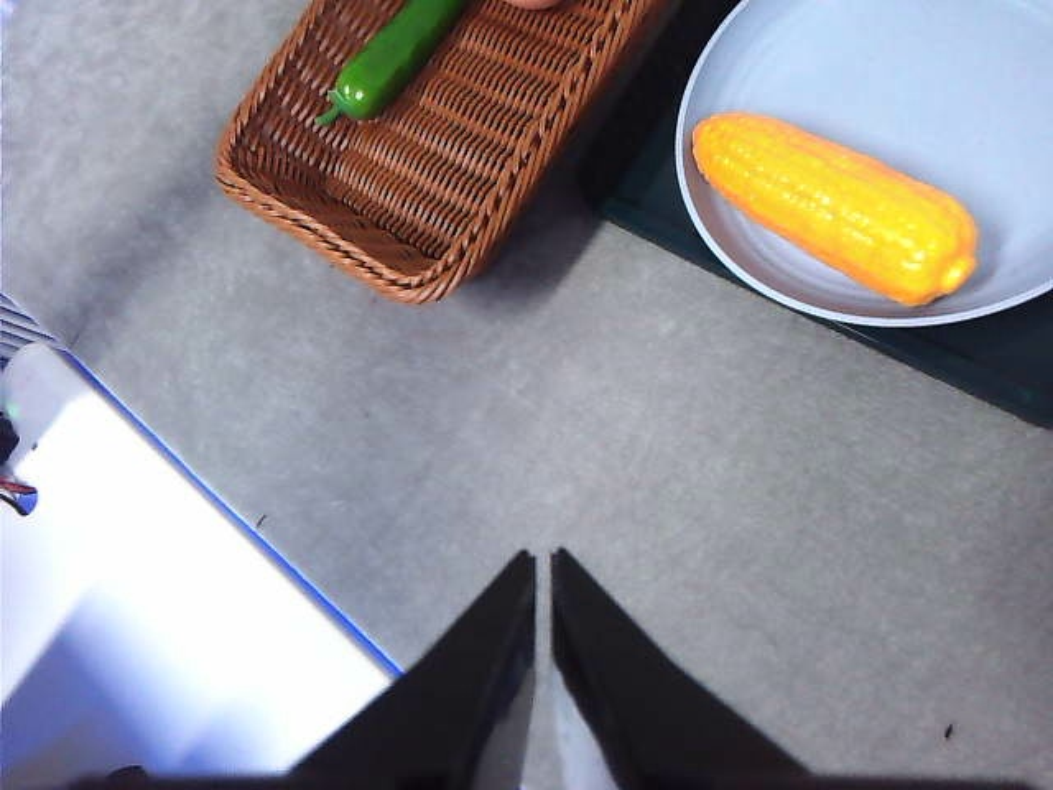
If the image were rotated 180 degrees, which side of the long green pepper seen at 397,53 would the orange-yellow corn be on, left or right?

left

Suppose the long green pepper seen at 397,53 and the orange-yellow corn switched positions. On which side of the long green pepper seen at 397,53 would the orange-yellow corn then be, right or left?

left

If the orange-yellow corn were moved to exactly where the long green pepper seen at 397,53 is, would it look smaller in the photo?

yes

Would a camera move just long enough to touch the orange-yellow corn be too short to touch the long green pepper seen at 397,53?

yes

